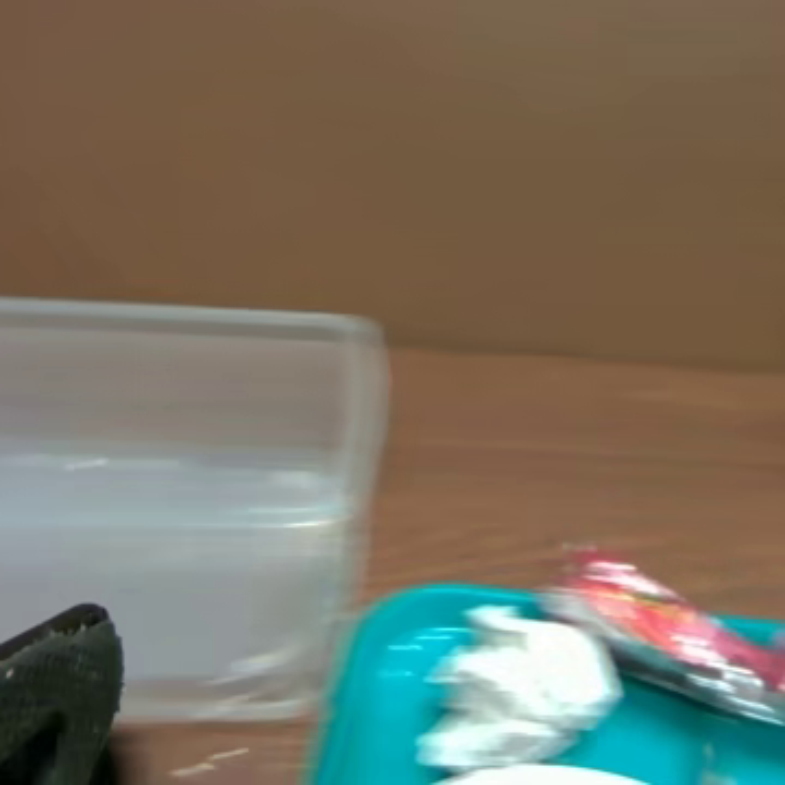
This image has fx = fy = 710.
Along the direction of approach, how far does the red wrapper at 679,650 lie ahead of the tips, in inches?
about 6.1 inches

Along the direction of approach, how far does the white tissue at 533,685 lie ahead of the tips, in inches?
about 5.2 inches

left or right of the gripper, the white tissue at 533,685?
right

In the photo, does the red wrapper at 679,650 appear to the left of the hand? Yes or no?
no

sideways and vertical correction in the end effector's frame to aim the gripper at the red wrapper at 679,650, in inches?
3.7 inches right and 6.4 inches down

